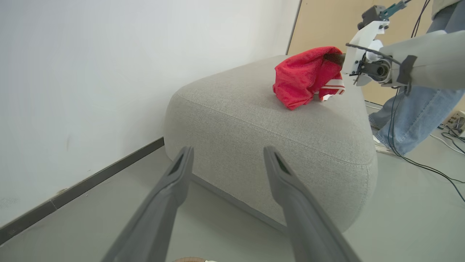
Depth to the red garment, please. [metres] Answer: around 0.399 m
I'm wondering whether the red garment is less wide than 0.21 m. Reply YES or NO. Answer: YES
